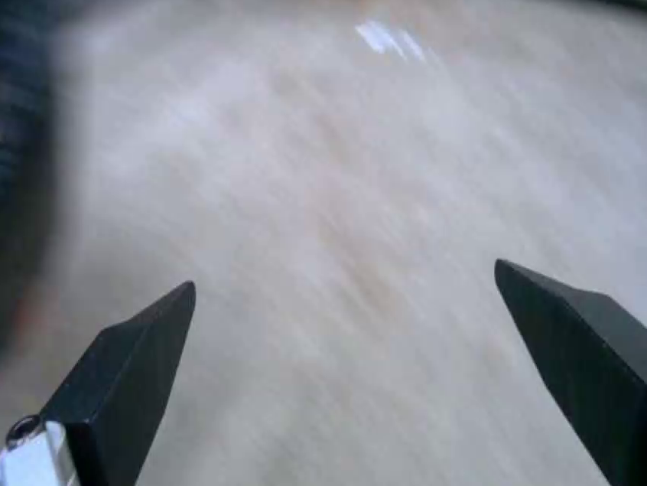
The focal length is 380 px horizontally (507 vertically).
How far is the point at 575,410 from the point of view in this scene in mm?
95

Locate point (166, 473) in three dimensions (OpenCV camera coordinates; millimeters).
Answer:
(-128, 140, 303)

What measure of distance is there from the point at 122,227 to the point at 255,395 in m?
0.23

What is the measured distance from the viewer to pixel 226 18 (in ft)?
2.42

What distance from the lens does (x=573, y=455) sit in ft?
1.10

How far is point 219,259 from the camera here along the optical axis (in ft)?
1.38

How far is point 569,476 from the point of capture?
32.6 cm

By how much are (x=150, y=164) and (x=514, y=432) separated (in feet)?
1.57

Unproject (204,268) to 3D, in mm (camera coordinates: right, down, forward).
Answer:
(-131, 21, 414)

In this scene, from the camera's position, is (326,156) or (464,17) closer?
(326,156)

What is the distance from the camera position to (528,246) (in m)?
0.47

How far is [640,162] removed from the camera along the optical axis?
572 millimetres

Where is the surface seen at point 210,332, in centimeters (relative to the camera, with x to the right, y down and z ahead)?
(-11.2, 6.7, 37.4)

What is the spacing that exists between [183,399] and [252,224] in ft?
0.57

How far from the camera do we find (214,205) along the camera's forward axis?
0.47 meters

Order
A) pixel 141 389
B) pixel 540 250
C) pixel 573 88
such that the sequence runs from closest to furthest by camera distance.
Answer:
pixel 141 389 → pixel 540 250 → pixel 573 88

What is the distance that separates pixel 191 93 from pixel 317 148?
8.71 inches

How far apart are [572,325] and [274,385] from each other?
0.29m

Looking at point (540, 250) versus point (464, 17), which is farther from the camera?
point (464, 17)

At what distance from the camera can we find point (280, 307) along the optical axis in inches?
15.55

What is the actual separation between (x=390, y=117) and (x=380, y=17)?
10.86 inches

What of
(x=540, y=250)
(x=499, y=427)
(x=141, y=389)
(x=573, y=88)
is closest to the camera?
(x=141, y=389)

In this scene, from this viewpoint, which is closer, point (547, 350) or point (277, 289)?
point (547, 350)
